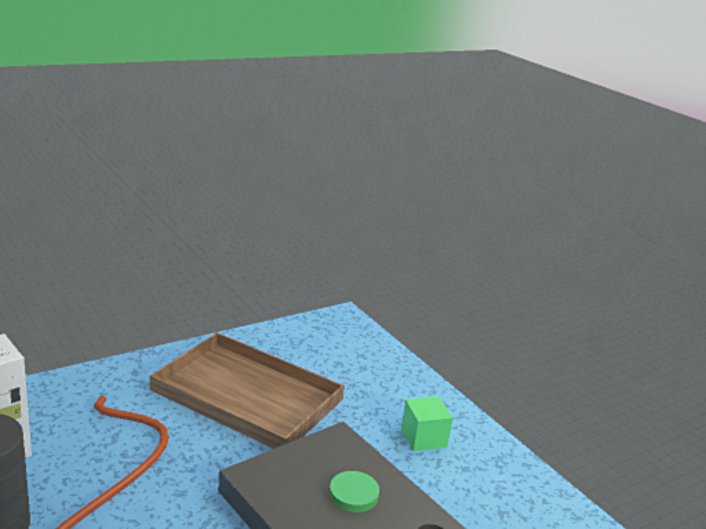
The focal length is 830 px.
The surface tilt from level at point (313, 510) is 0 deg.
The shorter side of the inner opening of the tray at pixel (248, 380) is 8.6 cm.
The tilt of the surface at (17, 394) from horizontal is 90 deg.
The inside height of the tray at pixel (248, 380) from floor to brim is 1.3 cm.
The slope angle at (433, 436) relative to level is 90 deg.
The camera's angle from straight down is 64 deg.
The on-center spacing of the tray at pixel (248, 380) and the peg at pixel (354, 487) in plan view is 16.0 cm.
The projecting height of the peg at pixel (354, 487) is 0.6 cm.
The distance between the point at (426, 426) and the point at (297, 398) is 11.8 cm.
